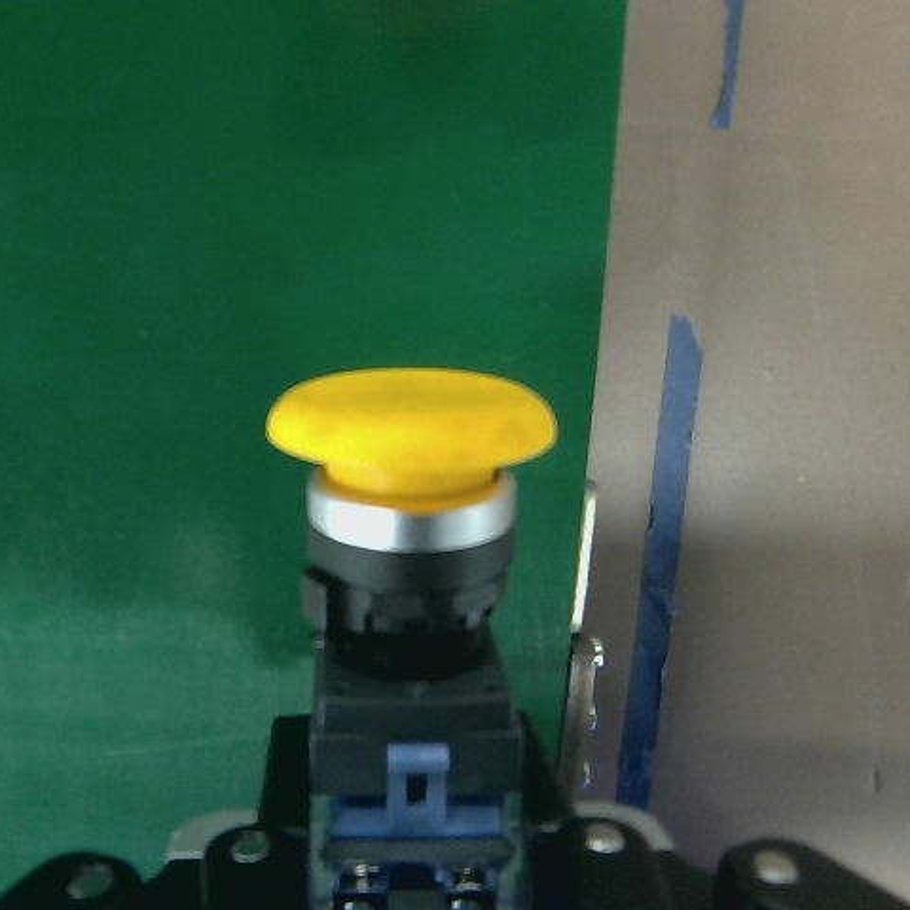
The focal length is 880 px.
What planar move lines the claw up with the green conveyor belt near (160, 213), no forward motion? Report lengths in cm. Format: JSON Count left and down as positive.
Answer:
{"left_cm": 4.6, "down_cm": -10.4}
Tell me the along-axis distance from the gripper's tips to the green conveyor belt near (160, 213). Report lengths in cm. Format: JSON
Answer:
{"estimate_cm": 2.4}
